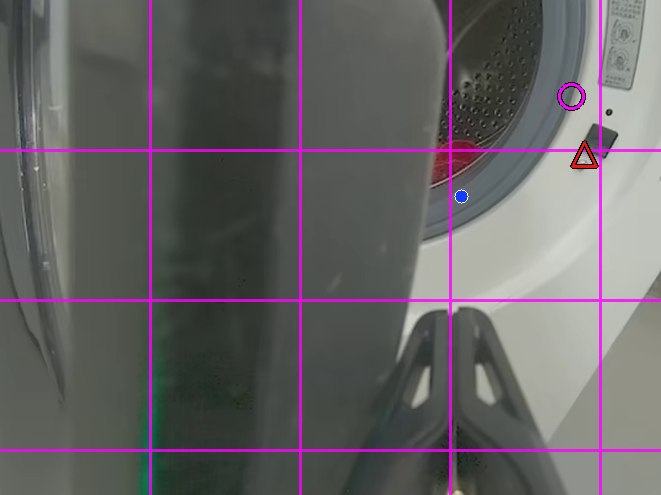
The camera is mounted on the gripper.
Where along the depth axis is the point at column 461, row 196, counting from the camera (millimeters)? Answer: 449
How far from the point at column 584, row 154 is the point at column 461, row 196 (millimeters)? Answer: 97
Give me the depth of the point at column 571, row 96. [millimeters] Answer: 399
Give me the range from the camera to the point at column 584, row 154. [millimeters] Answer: 414
